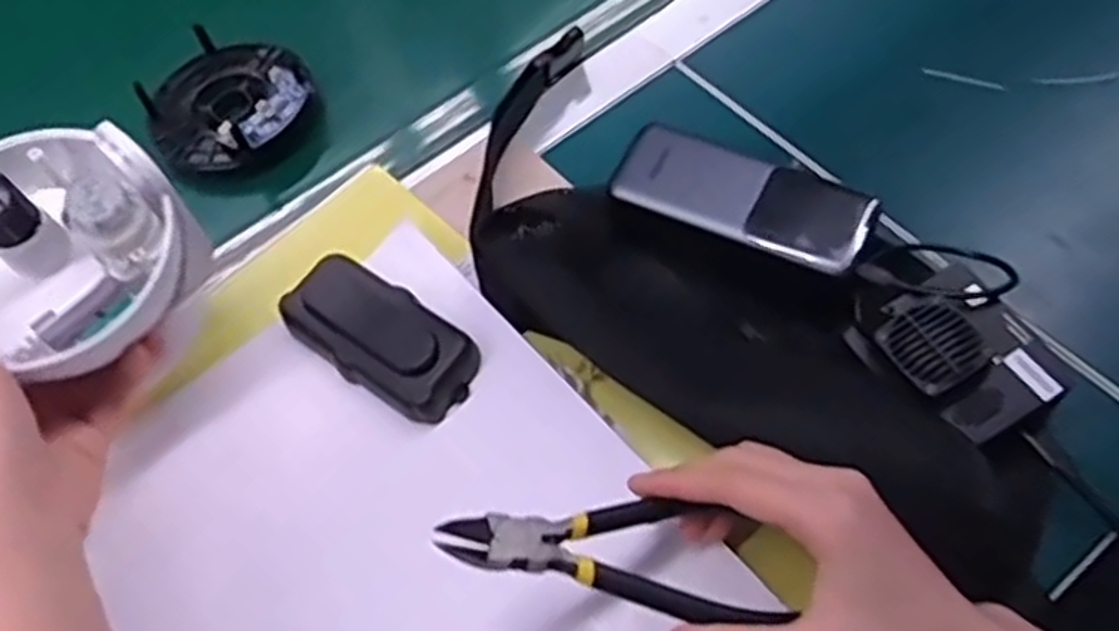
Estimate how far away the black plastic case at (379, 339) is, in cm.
48.0
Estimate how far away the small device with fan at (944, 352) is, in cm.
42.5
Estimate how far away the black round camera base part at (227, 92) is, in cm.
58.3
